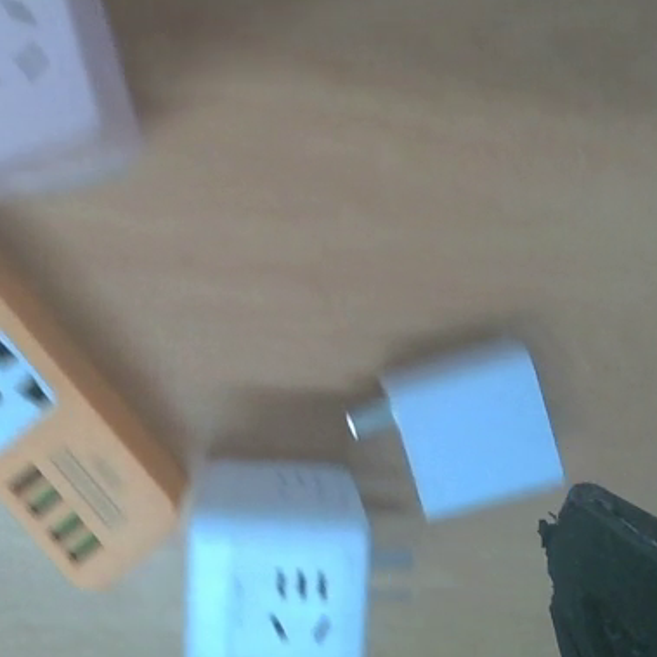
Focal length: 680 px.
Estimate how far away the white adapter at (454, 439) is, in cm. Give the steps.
Physical size ≈ 5.2 cm
Opposite edges: (432, 362), (474, 509)
Size in the image = √((474 − 432)² + (509 − 362)²) = 153 px
Depth = focal length × physical size / size in the image = 680 × 5.2 / 153 = 23.1 cm
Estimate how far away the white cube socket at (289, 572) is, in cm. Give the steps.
Physical size ≈ 5.7 cm
Opposite edges: (186, 567), (368, 577)
Size in the image = √((368 − 186)² + (577 − 567)²) = 182 px
Depth = focal length × physical size / size in the image = 680 × 5.7 / 182 = 21.3 cm
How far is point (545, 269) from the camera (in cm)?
25.8
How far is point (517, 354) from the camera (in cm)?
23.5
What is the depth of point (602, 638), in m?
0.082
